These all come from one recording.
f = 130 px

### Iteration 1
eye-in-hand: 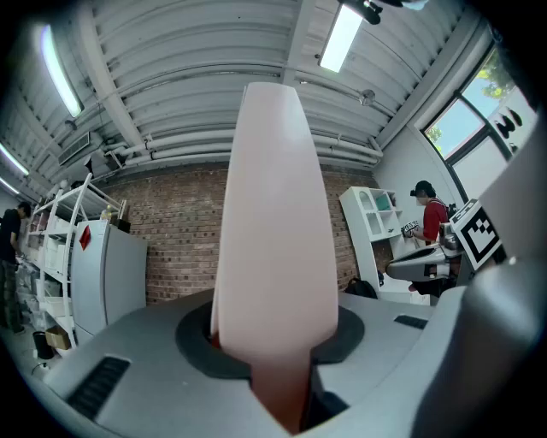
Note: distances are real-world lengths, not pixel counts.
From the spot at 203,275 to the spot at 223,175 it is 1.14 metres.
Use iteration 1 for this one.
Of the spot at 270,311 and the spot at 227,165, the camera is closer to the spot at 270,311.

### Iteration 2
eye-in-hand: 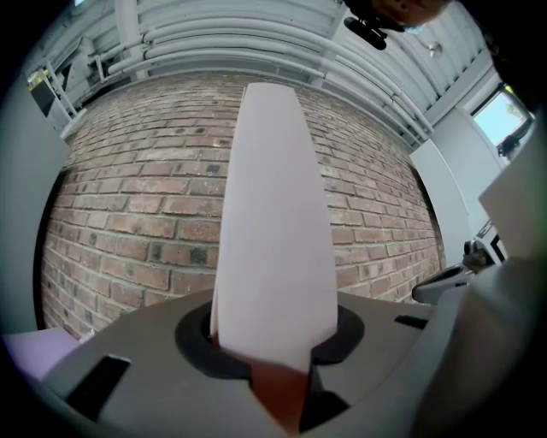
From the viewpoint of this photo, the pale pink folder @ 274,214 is 0.06 metres away.
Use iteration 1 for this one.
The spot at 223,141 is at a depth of 1.32 metres.

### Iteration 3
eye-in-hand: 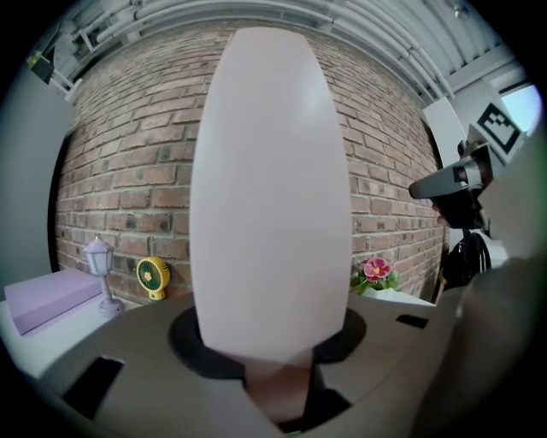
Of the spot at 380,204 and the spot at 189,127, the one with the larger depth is the spot at 380,204.
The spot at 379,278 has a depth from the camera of 0.23 metres.
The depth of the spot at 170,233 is 0.25 metres.
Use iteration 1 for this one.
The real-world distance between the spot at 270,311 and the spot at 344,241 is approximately 1.68 metres.
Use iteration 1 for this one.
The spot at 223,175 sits 1.49 metres from the camera.
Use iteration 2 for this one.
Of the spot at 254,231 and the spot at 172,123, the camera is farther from the spot at 172,123.
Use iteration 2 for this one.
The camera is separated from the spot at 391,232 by 0.43 metres.
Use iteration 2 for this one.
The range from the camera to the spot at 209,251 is 0.26 metres.
